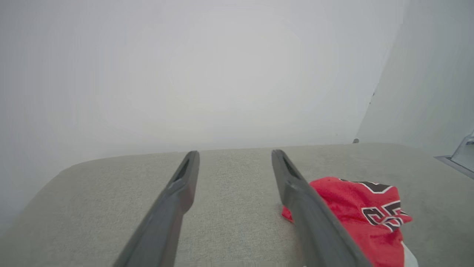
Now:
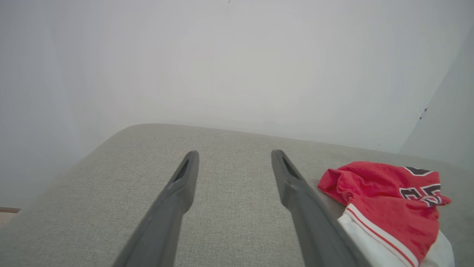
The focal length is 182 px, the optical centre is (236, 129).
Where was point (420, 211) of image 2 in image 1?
[384, 238]
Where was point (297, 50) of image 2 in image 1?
[245, 56]
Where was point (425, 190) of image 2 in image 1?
[386, 208]
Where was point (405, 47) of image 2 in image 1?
[348, 41]
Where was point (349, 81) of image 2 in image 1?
[301, 81]
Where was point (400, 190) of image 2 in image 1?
[363, 210]
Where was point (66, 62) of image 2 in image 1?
out of view
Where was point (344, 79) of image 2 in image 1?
[297, 80]
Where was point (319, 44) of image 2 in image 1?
[266, 47]
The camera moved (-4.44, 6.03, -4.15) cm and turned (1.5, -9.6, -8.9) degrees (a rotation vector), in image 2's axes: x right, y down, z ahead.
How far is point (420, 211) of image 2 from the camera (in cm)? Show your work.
In image 1: (384, 238)
Lens distortion: too large to triangulate
Estimated depth ≈ 21.4 cm
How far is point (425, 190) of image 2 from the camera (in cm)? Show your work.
In image 1: (386, 208)
Lens distortion: too large to triangulate
Estimated depth ≈ 24.0 cm
